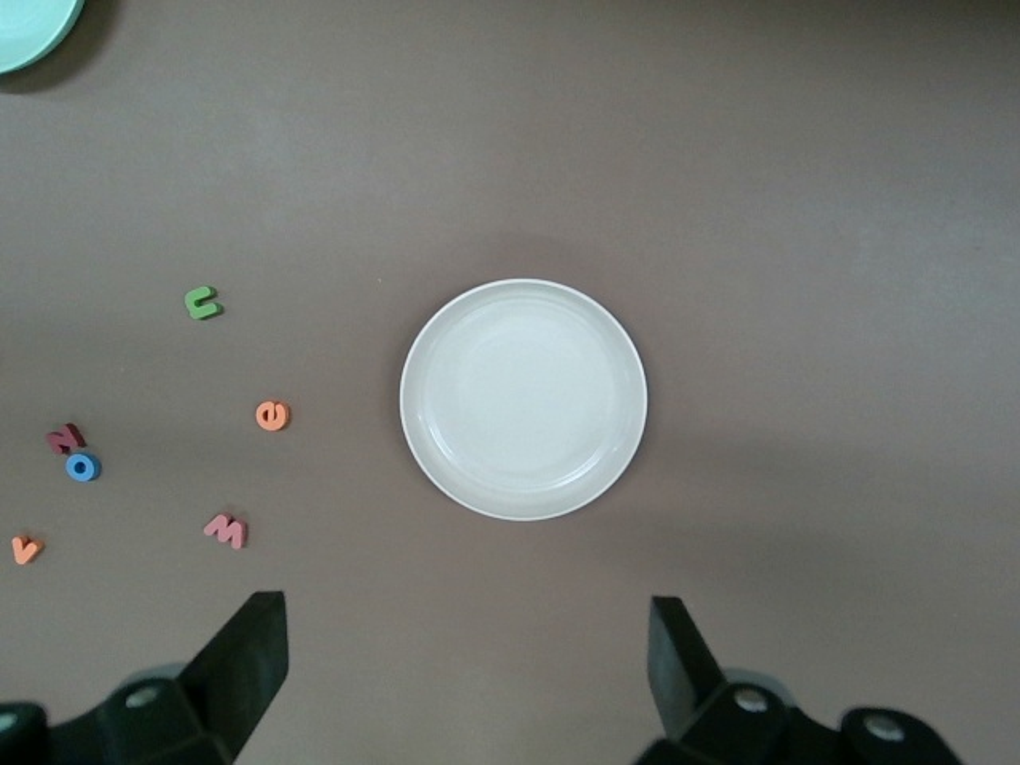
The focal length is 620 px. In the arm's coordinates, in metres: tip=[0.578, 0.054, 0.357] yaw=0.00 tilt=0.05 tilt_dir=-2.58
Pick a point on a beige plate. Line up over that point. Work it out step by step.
Beige plate: pixel (525, 399)
Where the gripper would land: (516, 395)
Offset right in the image ≈ 0.007 m
Offset up in the image ≈ -0.004 m
Image right, in the arm's axes = (cos(yaw), sin(yaw)) = (cos(0.00), sin(0.00)) = (1.000, 0.000)
Image up, in the arm's axes = (-sin(yaw), cos(yaw)) = (0.000, 1.000)
Move = offset right × image right + offset up × image up = 0.007 × (1.000, 0.000) + (-0.004) × (0.000, 1.000) = (0.007, -0.004) m
Target = tip + move = (0.578, 0.054) + (0.007, -0.004) = (0.585, 0.050) m
Length of the move = √(0.007² + (-0.004)²) = 0.008 m
Lined up to begin with (within 0.02 m)? 0.008 < 0.02, so yes
